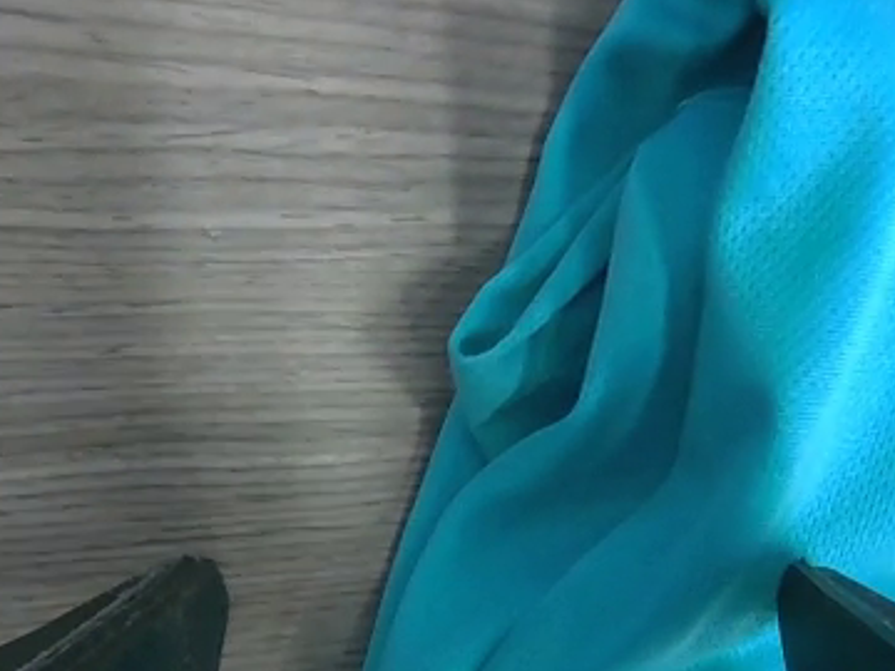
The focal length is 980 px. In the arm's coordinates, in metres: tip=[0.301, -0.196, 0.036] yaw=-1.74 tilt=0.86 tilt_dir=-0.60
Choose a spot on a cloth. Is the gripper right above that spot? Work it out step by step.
Cloth: pixel (876, 289)
Going straight down, the gripper lands at: (474, 574)
Error right in the picture ≈ 0.047 m
Error up in the picture ≈ 0.045 m
Picture right, in the arm's axes = (cos(yaw), sin(yaw)) = (cos(-1.74), sin(-1.74)) = (-0.168, -0.986)
Picture up, in the arm's axes = (-sin(yaw), cos(yaw)) = (0.986, -0.168)
Move = error right × picture right + error up × picture up = 0.047 × (-0.168, -0.986) + 0.045 × (0.986, -0.168) = (0.036, -0.054) m
Target = tip + move = (0.301, -0.196) + (0.036, -0.054) = (0.337, -0.250) m
Length of the move = √(0.036² + (-0.054)²) = 0.065 m
Lined up (within 0.02 m)? 0.065 ≥ 0.02, so no
